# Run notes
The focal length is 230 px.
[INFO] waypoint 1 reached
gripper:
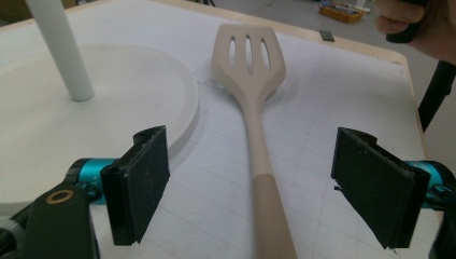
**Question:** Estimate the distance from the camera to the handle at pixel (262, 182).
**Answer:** approx. 164mm

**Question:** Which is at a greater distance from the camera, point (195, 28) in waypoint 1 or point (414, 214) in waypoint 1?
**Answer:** point (195, 28) in waypoint 1

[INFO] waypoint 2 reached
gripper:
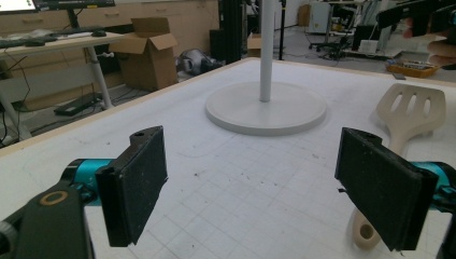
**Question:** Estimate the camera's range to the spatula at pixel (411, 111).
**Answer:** approx. 328mm

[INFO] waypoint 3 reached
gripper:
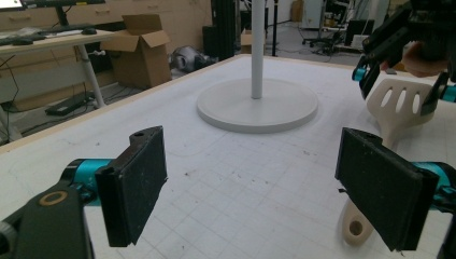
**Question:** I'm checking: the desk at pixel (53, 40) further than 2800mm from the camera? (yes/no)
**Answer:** no

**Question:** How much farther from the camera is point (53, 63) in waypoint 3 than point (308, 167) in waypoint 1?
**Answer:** 1720mm

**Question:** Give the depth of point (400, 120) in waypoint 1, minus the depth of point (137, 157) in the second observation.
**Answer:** 161mm

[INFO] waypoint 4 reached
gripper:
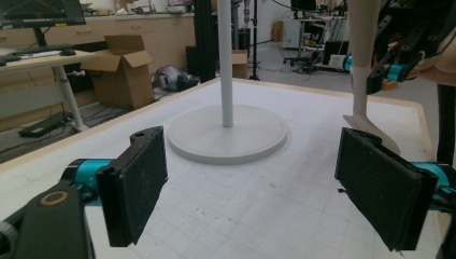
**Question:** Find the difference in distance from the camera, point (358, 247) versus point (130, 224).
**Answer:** approx. 139mm

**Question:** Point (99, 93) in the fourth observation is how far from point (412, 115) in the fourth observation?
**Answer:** approx. 2528mm

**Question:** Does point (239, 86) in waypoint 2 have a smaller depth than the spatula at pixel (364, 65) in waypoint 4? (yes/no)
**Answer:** no

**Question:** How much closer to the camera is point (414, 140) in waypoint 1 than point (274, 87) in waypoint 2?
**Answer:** 254mm

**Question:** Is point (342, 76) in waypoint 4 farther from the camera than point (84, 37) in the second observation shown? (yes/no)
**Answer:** yes

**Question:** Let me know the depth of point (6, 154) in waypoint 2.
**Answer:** approx. 321mm

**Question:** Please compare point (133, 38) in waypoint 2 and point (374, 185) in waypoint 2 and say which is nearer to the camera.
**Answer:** point (374, 185) in waypoint 2

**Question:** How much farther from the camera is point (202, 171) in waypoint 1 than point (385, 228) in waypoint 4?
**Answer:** 103mm

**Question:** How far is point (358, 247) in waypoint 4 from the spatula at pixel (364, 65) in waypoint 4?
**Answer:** approx. 165mm

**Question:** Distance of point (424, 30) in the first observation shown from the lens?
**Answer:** approx. 223mm

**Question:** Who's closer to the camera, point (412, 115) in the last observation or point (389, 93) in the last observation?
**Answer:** point (412, 115) in the last observation

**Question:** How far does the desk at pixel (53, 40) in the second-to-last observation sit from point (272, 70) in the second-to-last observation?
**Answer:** approx. 1300mm

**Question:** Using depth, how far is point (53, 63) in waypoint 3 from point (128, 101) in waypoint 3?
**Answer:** approx. 1966mm

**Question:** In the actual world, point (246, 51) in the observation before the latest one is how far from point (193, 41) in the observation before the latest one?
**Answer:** approx. 938mm

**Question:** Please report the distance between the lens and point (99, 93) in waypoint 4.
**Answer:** approx. 2335mm

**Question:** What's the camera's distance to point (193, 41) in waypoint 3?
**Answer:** approx. 3241mm

